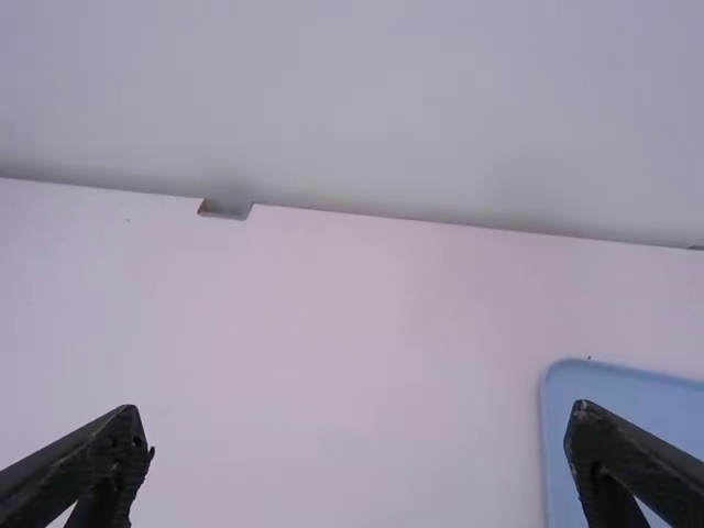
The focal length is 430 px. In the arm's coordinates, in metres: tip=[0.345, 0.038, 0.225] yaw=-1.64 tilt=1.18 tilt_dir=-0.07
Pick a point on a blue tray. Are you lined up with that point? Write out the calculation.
Blue tray: pixel (663, 404)
Spot straight below the gripper: below the image
Error right in the image ≈ 0.265 m
Error up in the image ≈ 0.122 m
Image right, in the arm's axes = (cos(yaw), sin(yaw)) = (cos(-1.64), sin(-1.64)) = (-0.069, -0.998)
Image up, in the arm's axes = (-sin(yaw), cos(yaw)) = (0.998, -0.069)
Move = error right * image right + error up * image up = 0.265 * (-0.069, -0.998) + 0.122 * (0.998, -0.069) = (0.103, -0.273) m
Goal = tip + move = (0.345, 0.038) + (0.103, -0.273) = (0.448, -0.235) m
Length of the move = sqrt(0.103^2 + (-0.273)^2) = 0.292 m
Lined up (within 0.02 m)? 0.292 >= 0.02, so no
